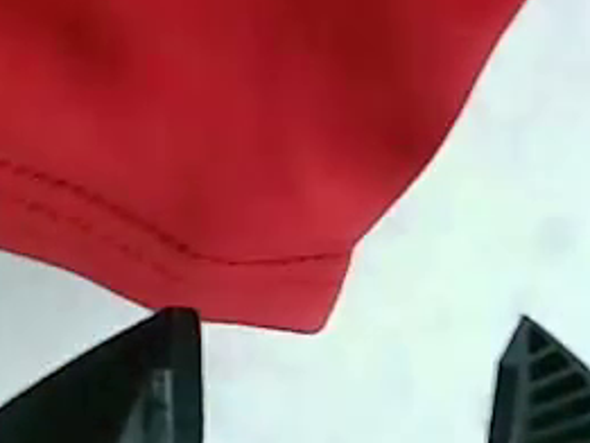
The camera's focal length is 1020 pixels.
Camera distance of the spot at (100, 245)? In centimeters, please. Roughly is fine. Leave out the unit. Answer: 15
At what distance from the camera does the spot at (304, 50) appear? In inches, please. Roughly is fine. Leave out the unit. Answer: 5
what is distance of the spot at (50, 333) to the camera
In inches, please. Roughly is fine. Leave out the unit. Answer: 7
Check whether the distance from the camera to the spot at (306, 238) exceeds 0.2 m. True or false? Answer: False
